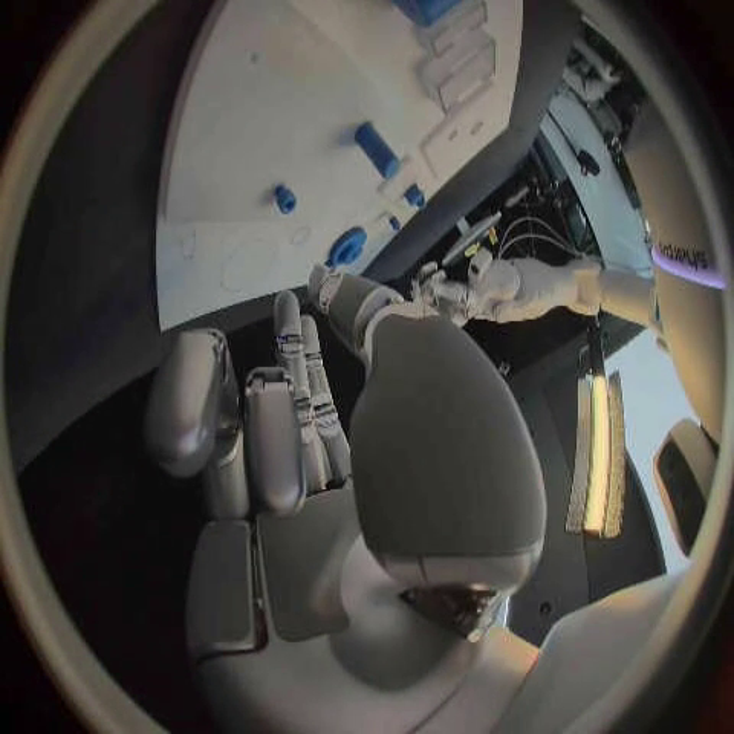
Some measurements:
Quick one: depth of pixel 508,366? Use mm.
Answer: 2646
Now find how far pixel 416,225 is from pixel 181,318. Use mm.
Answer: 460
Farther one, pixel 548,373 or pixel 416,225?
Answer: pixel 548,373
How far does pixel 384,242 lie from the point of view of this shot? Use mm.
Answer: 379
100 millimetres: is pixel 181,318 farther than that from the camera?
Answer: yes
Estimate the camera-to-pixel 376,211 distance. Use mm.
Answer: 263
